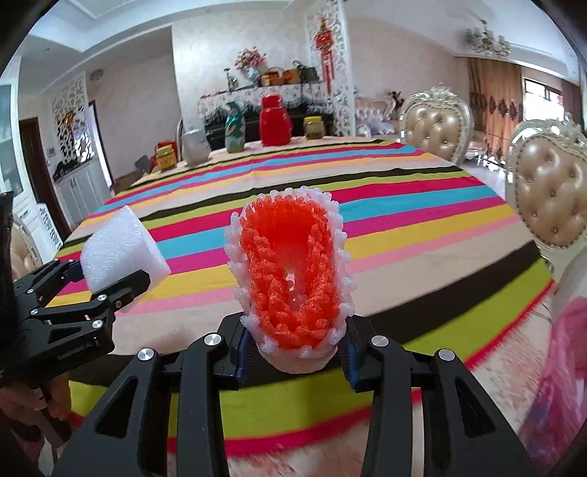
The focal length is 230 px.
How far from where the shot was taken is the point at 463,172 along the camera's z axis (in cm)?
53.9

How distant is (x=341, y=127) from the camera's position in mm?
2461

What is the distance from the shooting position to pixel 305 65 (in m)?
2.364

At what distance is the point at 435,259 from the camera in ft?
0.823

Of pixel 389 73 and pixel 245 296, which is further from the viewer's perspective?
pixel 389 73

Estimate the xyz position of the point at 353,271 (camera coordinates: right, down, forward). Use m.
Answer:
(0.067, 0.033, 0.254)

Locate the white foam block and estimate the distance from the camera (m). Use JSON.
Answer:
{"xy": [117, 250], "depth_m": 0.139}

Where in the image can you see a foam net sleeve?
(290,272)

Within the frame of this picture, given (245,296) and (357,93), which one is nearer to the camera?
(245,296)

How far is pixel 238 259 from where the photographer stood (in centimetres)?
9.8

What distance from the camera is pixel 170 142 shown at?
98.36 inches

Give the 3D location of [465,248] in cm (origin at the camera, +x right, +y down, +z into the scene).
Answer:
(24.5, 0.8, 26.0)

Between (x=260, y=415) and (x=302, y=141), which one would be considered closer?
(x=260, y=415)

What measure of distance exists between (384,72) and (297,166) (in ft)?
12.129

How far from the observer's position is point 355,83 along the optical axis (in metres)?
2.782

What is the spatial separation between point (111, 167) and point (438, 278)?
4.726 m

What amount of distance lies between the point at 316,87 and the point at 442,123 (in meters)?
2.015

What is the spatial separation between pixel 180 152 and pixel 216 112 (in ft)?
2.552

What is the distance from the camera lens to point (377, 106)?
9.484 feet
